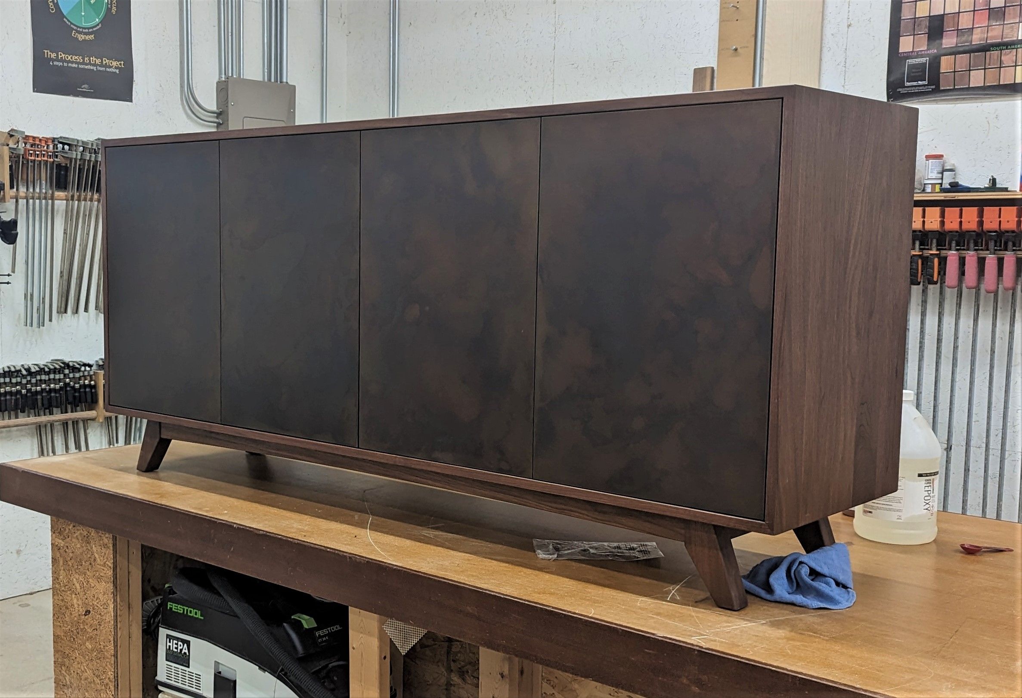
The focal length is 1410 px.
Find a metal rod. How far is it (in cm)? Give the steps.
Pixel: (989, 410)
Edge pixels: (983, 514), (995, 291)
Apparent span = sqrt((995 - 983)**2 + (514 - 291)**2) = 223 px
True span ~ 68.6 cm
Distance from the camera = focal length * true span / apparent span = 1410 * 68.6 / 223 = 433.7 cm
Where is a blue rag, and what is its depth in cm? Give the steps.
Pixel: (805, 579)
Edge pixels: (742, 582), (850, 576)
Apparent span = sqrt((850 - 742)**2 + (582 - 576)**2) = 108 px
True span ~ 18.0 cm
Distance from the camera = focal length * true span / apparent span = 1410 * 18.0 / 108 = 235.0 cm
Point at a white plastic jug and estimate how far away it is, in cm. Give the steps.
Pixel: (912, 486)
Edge pixels: (895, 542), (914, 394)
Apparent span = sqrt((914 - 895)**2 + (542 - 394)**2) = 149 px
True span ~ 27.6 cm
Distance from the camera = focal length * true span / apparent span = 1410 * 27.6 / 149 = 261.2 cm
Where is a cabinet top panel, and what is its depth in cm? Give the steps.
Pixel: (501, 115)
Edge pixels: (108, 140), (893, 109)
Apparent span = sqrt((893 - 108)**2 + (140 - 109)**2) = 786 px
True span ~ 128.3 cm
Distance from the camera = focal length * true span / apparent span = 1410 * 128.3 / 786 = 230.2 cm
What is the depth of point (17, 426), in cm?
473.8
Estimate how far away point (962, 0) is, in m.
4.340
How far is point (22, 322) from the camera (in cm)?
484.0
